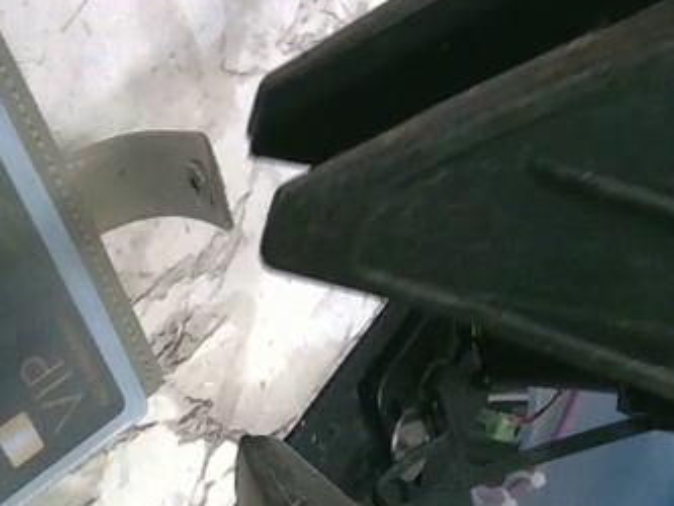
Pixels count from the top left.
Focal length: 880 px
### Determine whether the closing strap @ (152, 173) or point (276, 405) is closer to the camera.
the closing strap @ (152, 173)

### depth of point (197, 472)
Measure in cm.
~26.5 cm

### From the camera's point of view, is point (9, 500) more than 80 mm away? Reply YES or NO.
YES

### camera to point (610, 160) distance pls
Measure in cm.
~12.2 cm

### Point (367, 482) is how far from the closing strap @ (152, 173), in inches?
~7.8 in

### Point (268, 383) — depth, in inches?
~11.7 in

